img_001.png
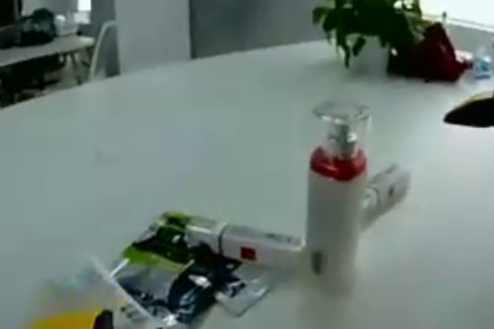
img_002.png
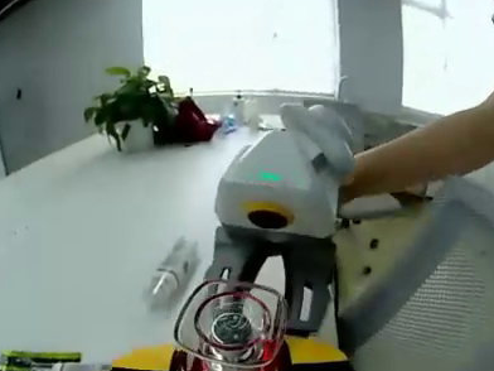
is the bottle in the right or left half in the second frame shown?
left
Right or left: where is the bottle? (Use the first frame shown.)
right
